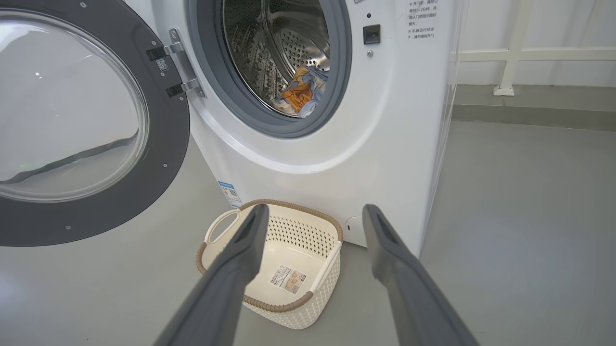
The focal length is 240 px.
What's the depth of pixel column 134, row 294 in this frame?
roughly 23.5 inches

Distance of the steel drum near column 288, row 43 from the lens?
roughly 26.4 inches

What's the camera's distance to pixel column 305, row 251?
roughly 23.5 inches

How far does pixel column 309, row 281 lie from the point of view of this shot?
roughly 20.8 inches

